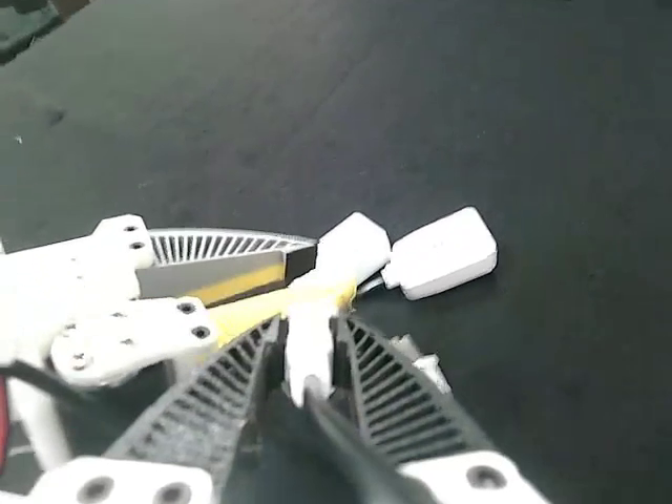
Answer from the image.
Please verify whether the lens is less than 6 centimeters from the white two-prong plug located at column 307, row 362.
No.

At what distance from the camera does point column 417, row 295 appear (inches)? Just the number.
9.8

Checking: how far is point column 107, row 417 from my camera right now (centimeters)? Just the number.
11.2

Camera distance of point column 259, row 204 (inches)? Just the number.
12.3

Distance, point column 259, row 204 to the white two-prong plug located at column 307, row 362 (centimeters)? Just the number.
21.1

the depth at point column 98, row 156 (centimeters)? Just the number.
38.2

